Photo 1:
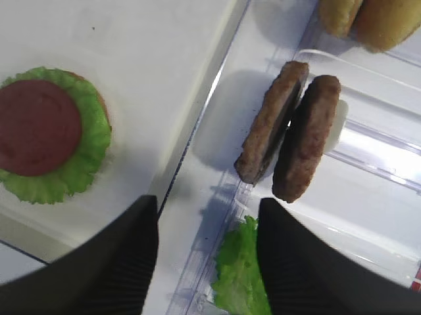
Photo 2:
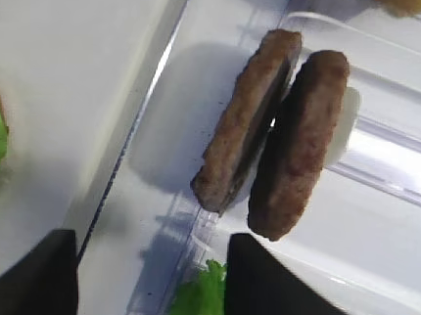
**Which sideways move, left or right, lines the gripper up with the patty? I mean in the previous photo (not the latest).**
right

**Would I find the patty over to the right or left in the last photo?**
right

